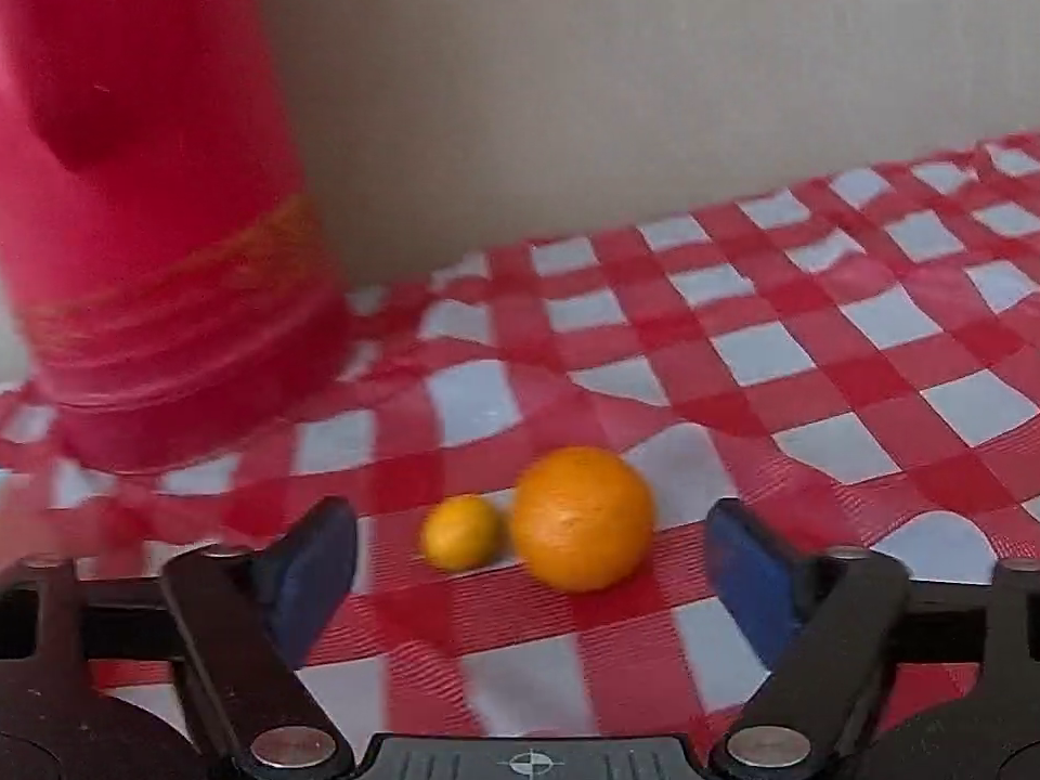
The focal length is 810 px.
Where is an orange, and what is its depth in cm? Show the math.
Position in the image: (583, 516)
Endpoints: (509, 520), (654, 520)
Size in pixels = 654 - 509 = 145 px
True size ~ 3.7 cm
Distance from the camera = focal length * true size / size in pixels = 810 * 3.7 / 145 = 20.7 cm
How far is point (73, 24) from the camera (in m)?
0.213
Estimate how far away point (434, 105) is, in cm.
40.0
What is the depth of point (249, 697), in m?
0.067
